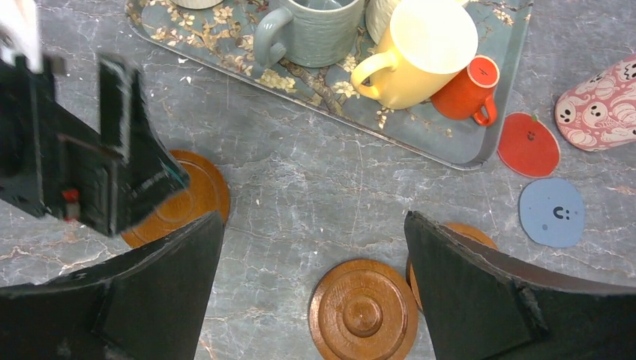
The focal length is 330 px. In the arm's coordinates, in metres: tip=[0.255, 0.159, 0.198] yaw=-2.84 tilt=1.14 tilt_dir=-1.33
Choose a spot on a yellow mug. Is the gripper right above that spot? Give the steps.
Yellow mug: at (429, 41)
Spot straight below the gripper: (293, 243)
Error right in the picture ≈ 0.112 m
Error up in the picture ≈ 0.167 m
Picture right, in the arm's axes = (cos(yaw), sin(yaw)) = (cos(-2.84), sin(-2.84)) = (-0.955, -0.297)
Picture up, in the arm's axes = (-sin(yaw), cos(yaw)) = (0.297, -0.955)
Move = error right × picture right + error up × picture up = 0.112 × (-0.955, -0.297) + 0.167 × (0.297, -0.955) = (-0.057, -0.193) m
New position = tip + move = (0.255, 0.159) + (-0.057, -0.193) = (0.198, -0.034) m
Length of the move = √((-0.057)² + (-0.193)²) = 0.201 m
Lined up (within 0.02 m)? 0.201 ≥ 0.02, so no
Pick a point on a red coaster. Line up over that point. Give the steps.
Red coaster: at (529, 151)
Spot straight below the gripper: (293, 243)
Error right in the picture ≈ 0.284 m
Error up in the picture ≈ 0.109 m
Picture right, in the arm's axes = (cos(yaw), sin(yaw)) = (cos(-2.84), sin(-2.84)) = (-0.955, -0.297)
Picture up, in the arm's axes = (-sin(yaw), cos(yaw)) = (0.297, -0.955)
Move = error right × picture right + error up × picture up = 0.284 × (-0.955, -0.297) + 0.109 × (0.297, -0.955) = (-0.239, -0.188) m
New position = tip + move = (0.255, 0.159) + (-0.239, -0.188) = (0.016, -0.029) m
Length of the move = √((-0.239)² + (-0.188)²) = 0.304 m
Lined up before moving (within 0.02 m)? 0.304 ≥ 0.02, so no
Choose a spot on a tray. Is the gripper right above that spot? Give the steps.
Tray: at (208, 35)
Spot straight below the gripper: (293, 243)
Error right in the picture ≈ -0.101 m
Error up in the picture ≈ 0.235 m
Picture right, in the arm's axes = (cos(yaw), sin(yaw)) = (cos(-2.84), sin(-2.84)) = (-0.955, -0.297)
Picture up, in the arm's axes = (-sin(yaw), cos(yaw)) = (0.297, -0.955)
Move = error right × picture right + error up × picture up = -0.101 × (-0.955, -0.297) + 0.235 × (0.297, -0.955) = (0.166, -0.194) m
New position = tip + move = (0.255, 0.159) + (0.166, -0.194) = (0.421, -0.035) m
Length of the move = √(0.166² + (-0.194)²) = 0.255 m
Lined up (within 0.02 m)? 0.255 ≥ 0.02, so no
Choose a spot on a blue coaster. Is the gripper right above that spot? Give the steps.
Blue coaster: at (550, 202)
Spot straight below the gripper: (293, 243)
Error right in the picture ≈ 0.303 m
Error up in the picture ≈ 0.048 m
Picture right, in the arm's axes = (cos(yaw), sin(yaw)) = (cos(-2.84), sin(-2.84)) = (-0.955, -0.297)
Picture up, in the arm's axes = (-sin(yaw), cos(yaw)) = (0.297, -0.955)
Move = error right × picture right + error up × picture up = 0.303 × (-0.955, -0.297) + 0.048 × (0.297, -0.955) = (-0.275, -0.136) m
New position = tip + move = (0.255, 0.159) + (-0.275, -0.136) = (-0.020, 0.023) m
Length of the move = √((-0.275)² + (-0.136)²) = 0.307 m
Lined up (within 0.02 m)? 0.307 ≥ 0.02, so no
